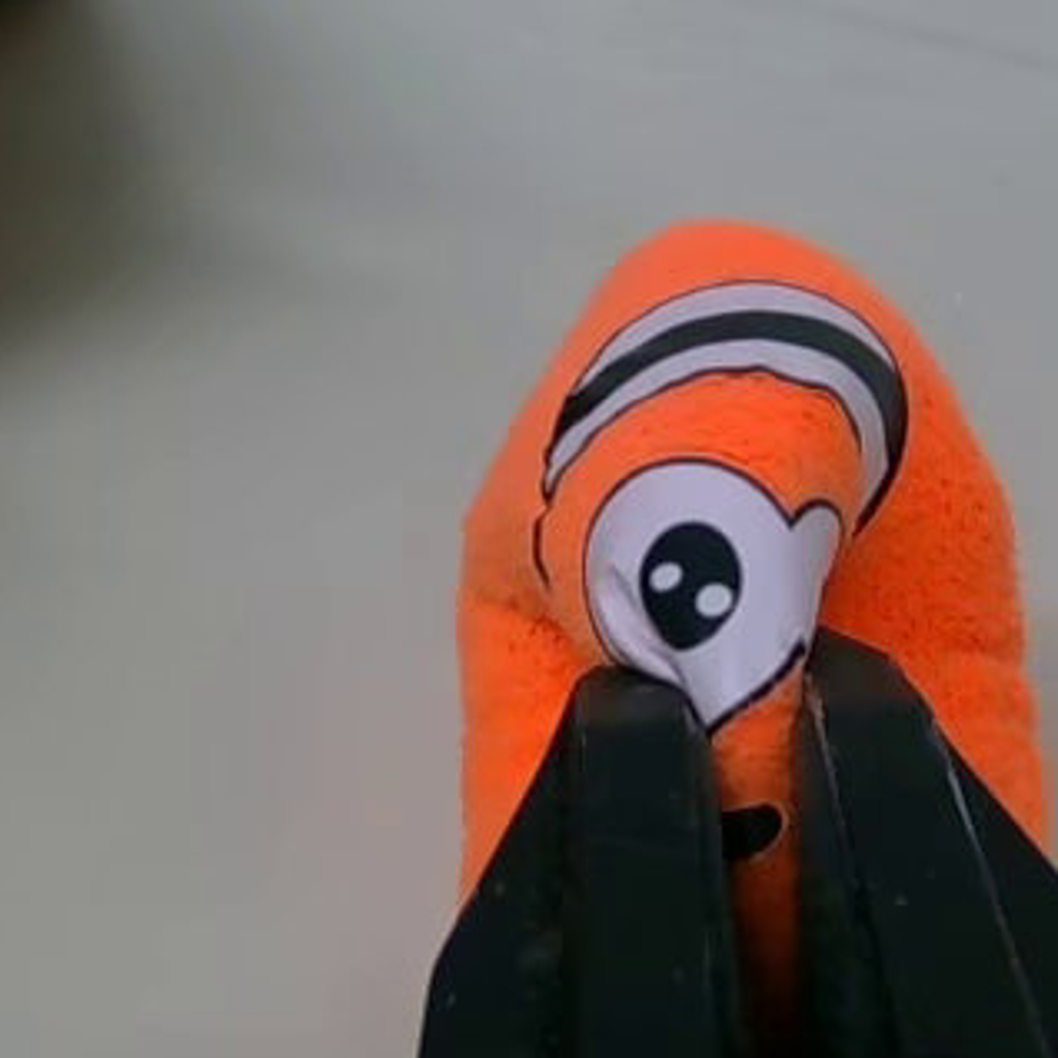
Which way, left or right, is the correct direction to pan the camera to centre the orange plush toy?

right

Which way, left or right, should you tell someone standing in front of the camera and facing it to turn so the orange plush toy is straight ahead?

left

